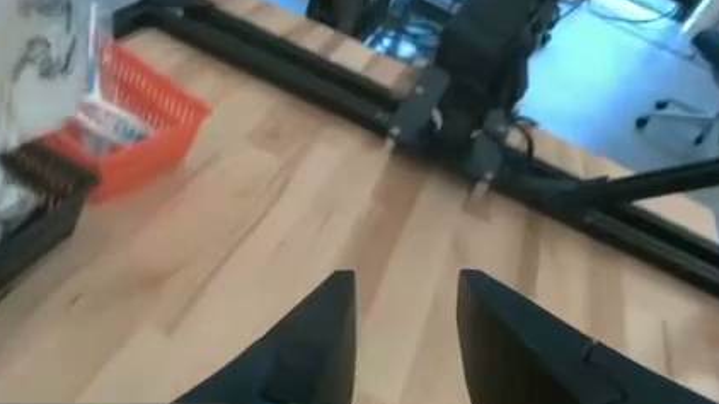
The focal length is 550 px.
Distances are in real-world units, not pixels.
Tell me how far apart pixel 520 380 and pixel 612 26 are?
4.841 meters

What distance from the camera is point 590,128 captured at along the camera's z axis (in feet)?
9.135

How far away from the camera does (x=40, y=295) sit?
35.5 centimetres

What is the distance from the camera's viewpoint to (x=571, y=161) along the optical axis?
70.7cm

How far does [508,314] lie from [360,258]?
1.262 ft

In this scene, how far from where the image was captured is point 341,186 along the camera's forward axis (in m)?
0.528

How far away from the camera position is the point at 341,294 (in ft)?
0.299

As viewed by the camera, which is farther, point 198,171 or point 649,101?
point 649,101

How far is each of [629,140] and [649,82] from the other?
3.279ft

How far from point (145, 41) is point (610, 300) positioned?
21.87 inches

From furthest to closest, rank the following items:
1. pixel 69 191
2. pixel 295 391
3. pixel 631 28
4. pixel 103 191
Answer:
pixel 631 28 → pixel 103 191 → pixel 69 191 → pixel 295 391

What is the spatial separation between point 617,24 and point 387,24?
2700 millimetres

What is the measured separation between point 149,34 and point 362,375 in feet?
1.493

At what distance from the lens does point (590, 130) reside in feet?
9.079

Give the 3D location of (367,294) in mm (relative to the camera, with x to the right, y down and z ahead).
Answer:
(6, 73, 440)

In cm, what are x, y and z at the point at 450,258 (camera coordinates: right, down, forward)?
(8.3, 5.1, 50.1)

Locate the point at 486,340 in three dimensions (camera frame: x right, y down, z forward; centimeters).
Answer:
(2.0, 2.2, 8.7)

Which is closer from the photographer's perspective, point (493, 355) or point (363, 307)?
point (493, 355)

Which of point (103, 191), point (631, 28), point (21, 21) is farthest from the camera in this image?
point (631, 28)

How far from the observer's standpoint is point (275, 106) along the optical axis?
59.4 centimetres

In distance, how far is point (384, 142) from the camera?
1.993 feet

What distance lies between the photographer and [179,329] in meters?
0.368

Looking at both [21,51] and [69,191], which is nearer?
[21,51]
